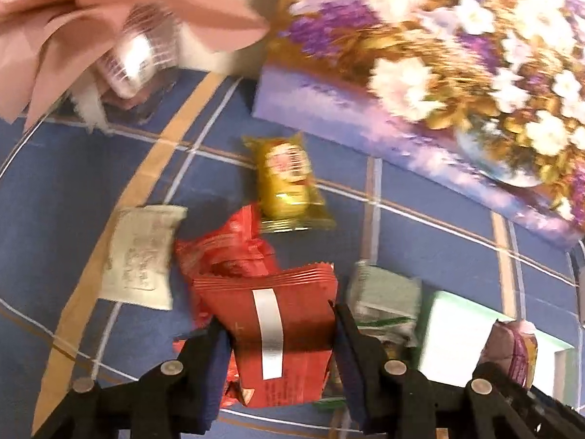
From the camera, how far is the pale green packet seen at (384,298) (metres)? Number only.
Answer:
0.228
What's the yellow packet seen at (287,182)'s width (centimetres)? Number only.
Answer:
5.1
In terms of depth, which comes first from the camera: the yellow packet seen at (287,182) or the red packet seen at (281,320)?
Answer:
red packet
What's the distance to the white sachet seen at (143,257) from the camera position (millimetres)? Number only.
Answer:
218
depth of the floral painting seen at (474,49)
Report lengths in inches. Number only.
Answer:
8.3
